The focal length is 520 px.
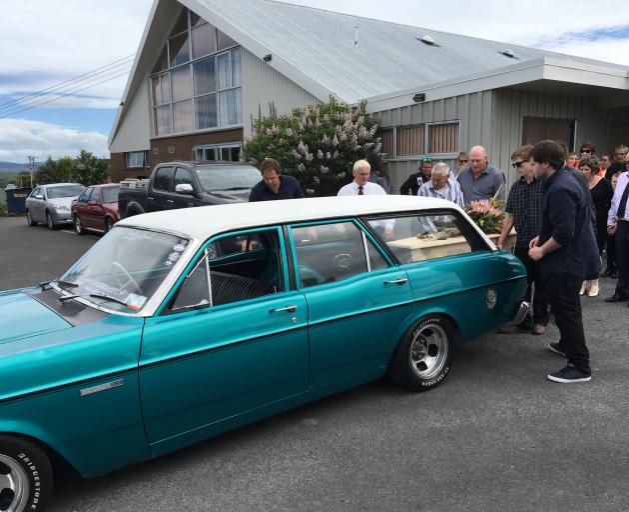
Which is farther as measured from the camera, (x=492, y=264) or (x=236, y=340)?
(x=492, y=264)

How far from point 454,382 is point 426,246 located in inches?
45.8

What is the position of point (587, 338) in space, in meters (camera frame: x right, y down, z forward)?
(2.76, 0.83, 5.25)

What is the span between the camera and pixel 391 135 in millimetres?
12109

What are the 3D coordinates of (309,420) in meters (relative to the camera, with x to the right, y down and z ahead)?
(-0.04, 1.17, 3.69)

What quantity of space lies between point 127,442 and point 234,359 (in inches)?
27.8

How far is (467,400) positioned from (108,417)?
2.59 m

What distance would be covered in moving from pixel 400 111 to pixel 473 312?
27.2ft

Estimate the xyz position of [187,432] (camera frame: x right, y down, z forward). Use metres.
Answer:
(-0.72, 1.00, 2.96)

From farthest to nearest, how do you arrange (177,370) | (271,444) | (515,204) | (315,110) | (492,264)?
(315,110) > (515,204) > (492,264) > (271,444) > (177,370)

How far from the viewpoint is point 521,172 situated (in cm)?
519

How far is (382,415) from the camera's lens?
3742 mm

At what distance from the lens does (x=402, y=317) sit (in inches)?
151

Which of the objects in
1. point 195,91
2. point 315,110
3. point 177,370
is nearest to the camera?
point 177,370

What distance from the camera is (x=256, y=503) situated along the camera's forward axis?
278 cm

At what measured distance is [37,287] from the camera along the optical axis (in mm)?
3711

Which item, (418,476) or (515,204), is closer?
(418,476)

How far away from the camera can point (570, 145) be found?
36.0 feet

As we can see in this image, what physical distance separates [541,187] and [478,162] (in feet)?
5.29

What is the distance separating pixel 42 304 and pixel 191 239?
104 centimetres

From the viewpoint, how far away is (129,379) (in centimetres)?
270

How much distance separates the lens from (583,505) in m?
2.70

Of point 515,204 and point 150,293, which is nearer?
point 150,293
